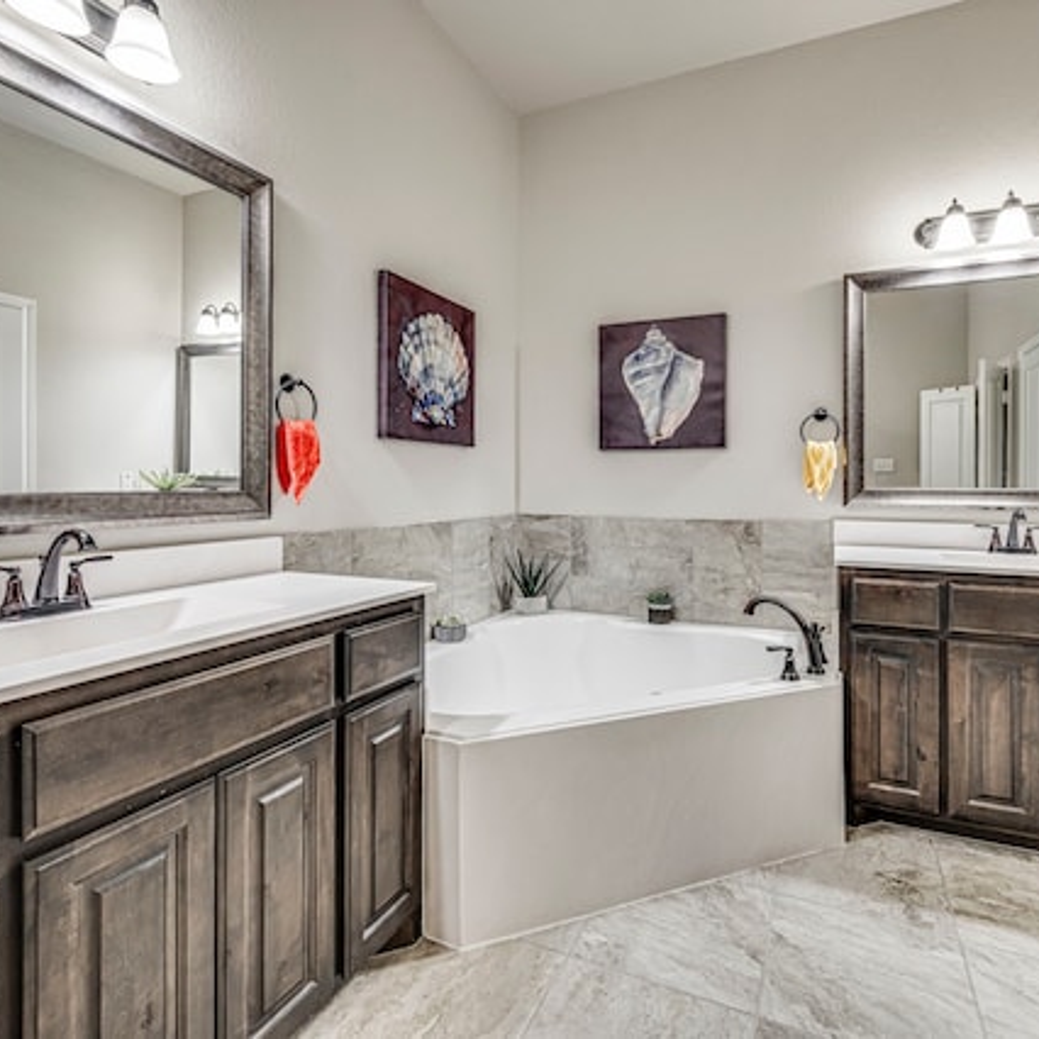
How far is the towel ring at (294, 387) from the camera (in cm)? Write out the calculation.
Opposite edges: (289, 373), (289, 420)
Physical span ~ 13.8 cm
Apparent span = 420 - 373 = 47 px
Focal length ~ 720 px
Depth = focal length * physical span / apparent span = 720 * 13.8 / 47 = 211.4 cm
